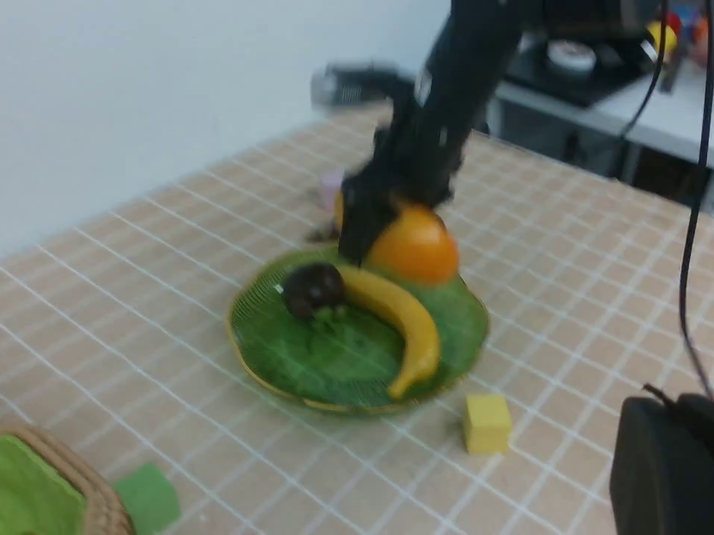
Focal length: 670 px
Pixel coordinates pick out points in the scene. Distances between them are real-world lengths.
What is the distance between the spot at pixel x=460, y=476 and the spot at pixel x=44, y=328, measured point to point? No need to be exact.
0.43 m.
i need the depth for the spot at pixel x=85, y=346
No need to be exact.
0.67 m.
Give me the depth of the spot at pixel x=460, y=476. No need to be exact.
0.55 m.
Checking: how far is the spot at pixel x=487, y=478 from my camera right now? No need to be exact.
0.55 m.
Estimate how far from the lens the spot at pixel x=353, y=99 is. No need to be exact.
0.54 m.
